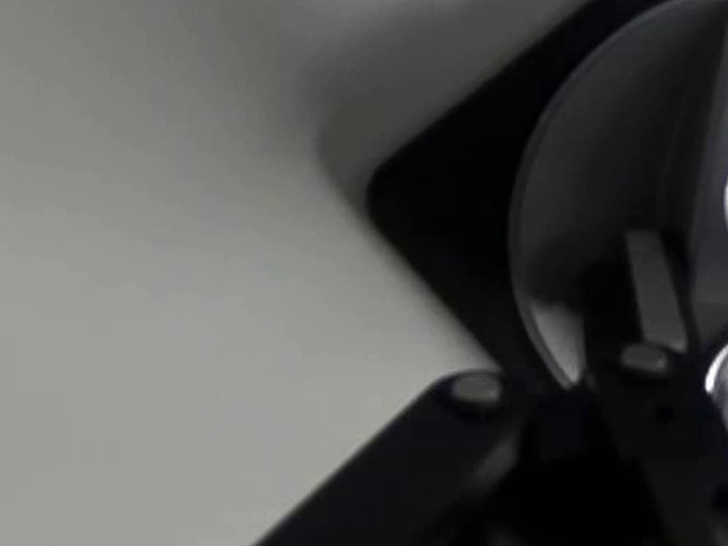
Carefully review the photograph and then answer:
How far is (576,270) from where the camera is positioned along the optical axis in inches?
6.57

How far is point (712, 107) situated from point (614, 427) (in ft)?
0.20

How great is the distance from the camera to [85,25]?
0.529ft

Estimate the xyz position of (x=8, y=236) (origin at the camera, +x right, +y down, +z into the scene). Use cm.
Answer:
(-5.1, -0.6, 17.4)

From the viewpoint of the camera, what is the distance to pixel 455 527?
0.11 metres

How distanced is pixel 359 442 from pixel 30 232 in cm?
5.9

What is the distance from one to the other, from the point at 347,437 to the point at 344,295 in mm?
25

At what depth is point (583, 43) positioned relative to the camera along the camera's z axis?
0.15 metres

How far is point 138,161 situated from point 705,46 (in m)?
0.08

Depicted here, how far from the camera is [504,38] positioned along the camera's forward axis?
0.16 m

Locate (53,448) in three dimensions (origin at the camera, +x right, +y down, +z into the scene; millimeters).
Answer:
(-47, 27, 188)

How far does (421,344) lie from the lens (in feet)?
0.58

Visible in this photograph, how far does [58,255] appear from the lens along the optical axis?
0.17 metres

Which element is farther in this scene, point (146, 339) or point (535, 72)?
point (146, 339)

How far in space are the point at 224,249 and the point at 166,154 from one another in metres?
0.02

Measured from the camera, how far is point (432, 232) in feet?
0.55

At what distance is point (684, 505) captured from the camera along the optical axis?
9.6 centimetres

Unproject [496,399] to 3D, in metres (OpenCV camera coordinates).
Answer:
(0.015, 0.014, 0.123)

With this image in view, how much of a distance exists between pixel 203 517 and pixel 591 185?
8.3cm

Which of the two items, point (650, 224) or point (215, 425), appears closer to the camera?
point (650, 224)
